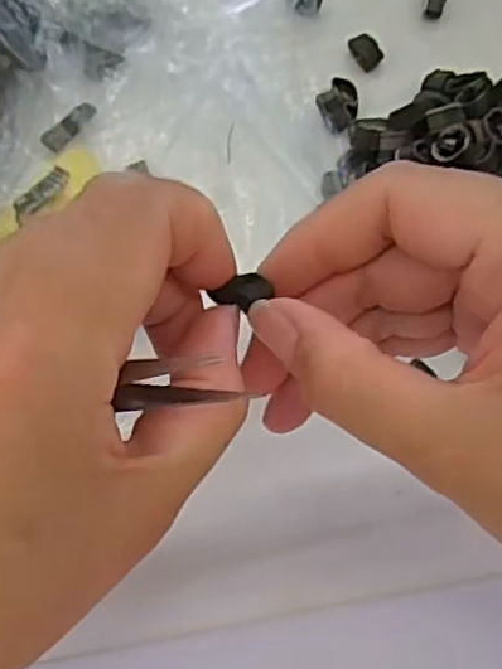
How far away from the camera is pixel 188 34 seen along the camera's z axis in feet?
1.100

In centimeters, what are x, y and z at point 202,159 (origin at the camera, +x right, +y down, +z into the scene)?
(-2.2, -7.7, 36.0)

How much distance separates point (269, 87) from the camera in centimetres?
37.5

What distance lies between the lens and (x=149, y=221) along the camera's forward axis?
0.170 meters

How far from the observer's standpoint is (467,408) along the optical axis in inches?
7.15

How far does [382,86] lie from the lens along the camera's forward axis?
374 mm

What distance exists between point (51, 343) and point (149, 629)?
0.163 metres

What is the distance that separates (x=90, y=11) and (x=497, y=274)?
23.9 centimetres

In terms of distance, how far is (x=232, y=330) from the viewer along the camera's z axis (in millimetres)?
209

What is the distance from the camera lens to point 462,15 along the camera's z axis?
15.39 inches

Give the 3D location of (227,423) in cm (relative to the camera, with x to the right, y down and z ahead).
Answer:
(-0.6, 2.6, 20.3)

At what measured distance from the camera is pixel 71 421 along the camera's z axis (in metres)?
0.152

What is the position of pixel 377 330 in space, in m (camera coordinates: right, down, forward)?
(0.040, 0.000, 0.234)

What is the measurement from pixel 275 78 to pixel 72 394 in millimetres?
264

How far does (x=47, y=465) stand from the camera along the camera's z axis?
151mm

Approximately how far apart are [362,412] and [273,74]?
0.772ft
